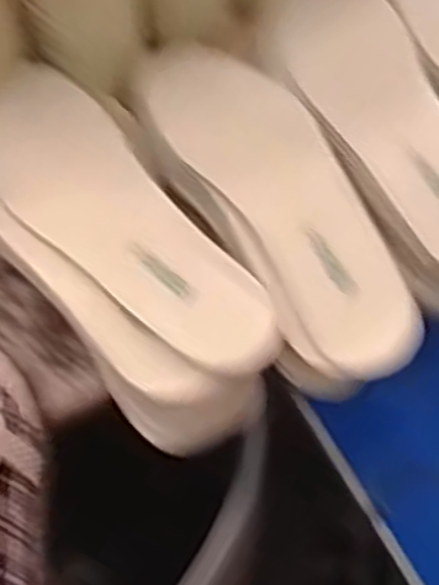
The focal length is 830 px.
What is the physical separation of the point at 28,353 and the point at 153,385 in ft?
0.371

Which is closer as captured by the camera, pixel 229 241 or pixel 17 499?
pixel 17 499

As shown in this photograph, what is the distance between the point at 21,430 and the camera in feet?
1.520

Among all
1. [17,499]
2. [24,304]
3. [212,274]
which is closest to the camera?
[17,499]

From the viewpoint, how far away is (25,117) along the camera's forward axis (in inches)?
21.50

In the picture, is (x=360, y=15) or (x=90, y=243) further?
(x=360, y=15)

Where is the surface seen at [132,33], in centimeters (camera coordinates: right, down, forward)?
(-6.0, -18.0, 60.8)

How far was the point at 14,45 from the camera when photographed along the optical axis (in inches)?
22.44

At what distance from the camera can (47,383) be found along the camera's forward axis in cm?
52.4

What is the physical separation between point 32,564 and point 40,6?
1.165ft

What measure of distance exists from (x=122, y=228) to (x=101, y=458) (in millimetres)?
433

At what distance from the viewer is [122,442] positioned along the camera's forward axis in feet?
2.875

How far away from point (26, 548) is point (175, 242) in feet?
0.631

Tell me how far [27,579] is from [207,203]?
0.252m

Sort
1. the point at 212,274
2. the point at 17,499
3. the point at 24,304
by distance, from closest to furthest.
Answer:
the point at 17,499 → the point at 212,274 → the point at 24,304

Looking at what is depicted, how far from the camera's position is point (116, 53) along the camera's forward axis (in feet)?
1.997

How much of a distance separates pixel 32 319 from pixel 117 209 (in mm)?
103

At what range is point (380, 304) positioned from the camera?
19.01 inches

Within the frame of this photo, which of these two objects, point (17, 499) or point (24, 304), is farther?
point (24, 304)

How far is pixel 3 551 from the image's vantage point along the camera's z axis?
1.318 ft

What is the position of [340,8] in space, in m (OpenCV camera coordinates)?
(0.083, -0.192, 0.581)

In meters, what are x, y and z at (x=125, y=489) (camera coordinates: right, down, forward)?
(-0.102, 0.212, 0.883)

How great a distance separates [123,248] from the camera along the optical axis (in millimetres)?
501
